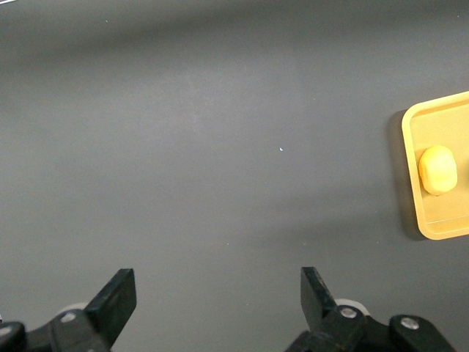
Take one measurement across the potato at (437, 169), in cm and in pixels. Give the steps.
Actual span: about 8.7 cm
Edges: (430, 147), (445, 193)
Apparent span = sqrt((445 - 430)^2 + (193 - 147)^2) = 48 px
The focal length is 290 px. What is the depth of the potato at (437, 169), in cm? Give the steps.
Depth = focal length * actual span / apparent span = 290 * 8.7 / 48 = 52.6 cm
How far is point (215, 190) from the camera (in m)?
0.586
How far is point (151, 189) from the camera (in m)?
0.596
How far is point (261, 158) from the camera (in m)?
0.570
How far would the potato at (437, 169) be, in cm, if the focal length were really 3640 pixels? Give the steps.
Depth = focal length * actual span / apparent span = 3640 * 8.7 / 48 = 659.7 cm
